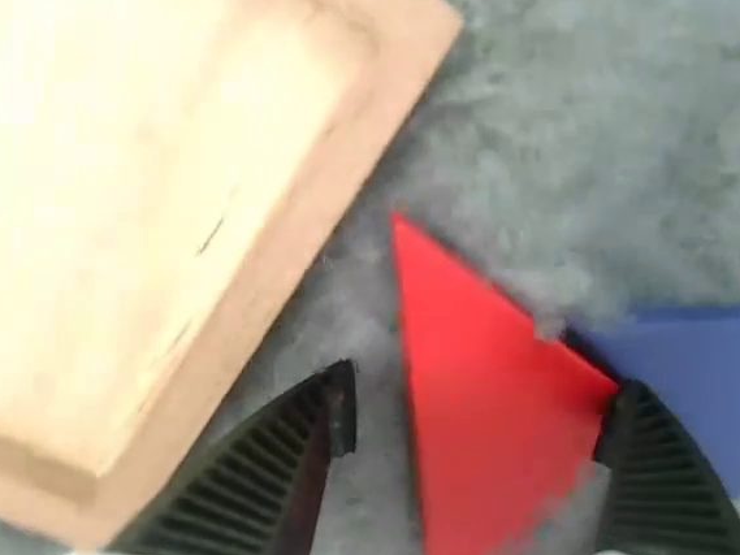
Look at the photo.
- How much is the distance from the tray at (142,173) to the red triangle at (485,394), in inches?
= 3.3
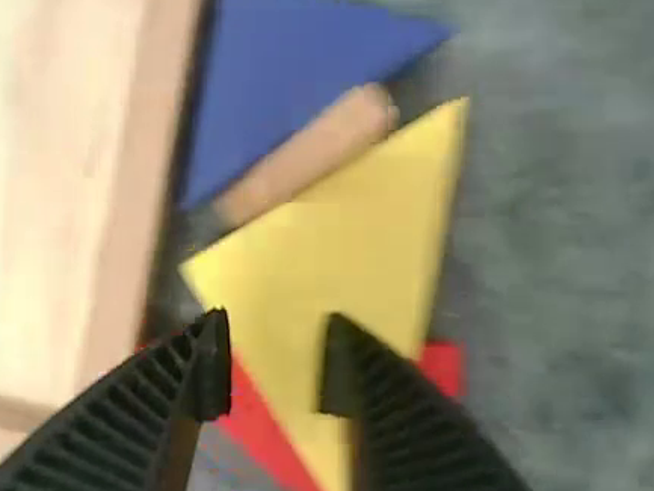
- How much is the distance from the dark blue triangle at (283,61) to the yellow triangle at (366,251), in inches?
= 1.8
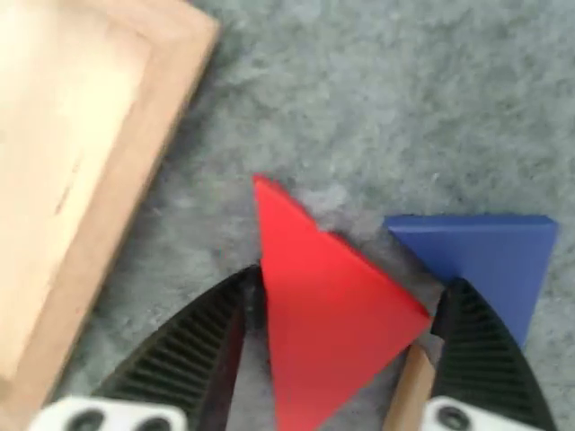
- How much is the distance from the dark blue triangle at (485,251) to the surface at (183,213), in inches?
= 3.5
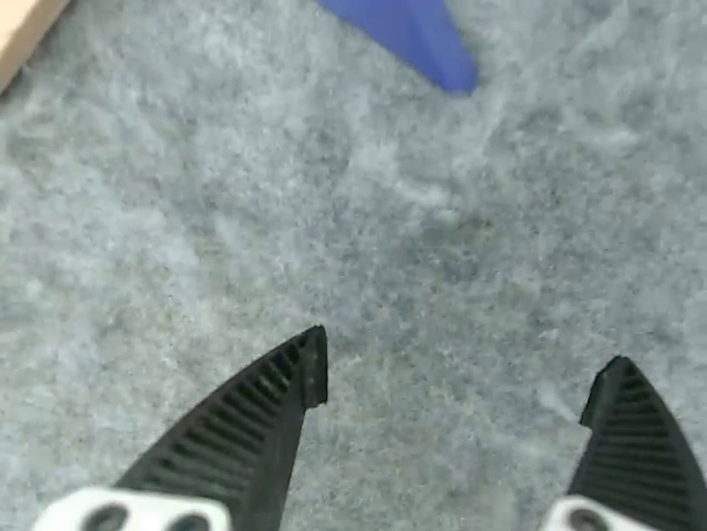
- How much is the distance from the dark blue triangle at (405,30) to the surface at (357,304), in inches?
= 2.7
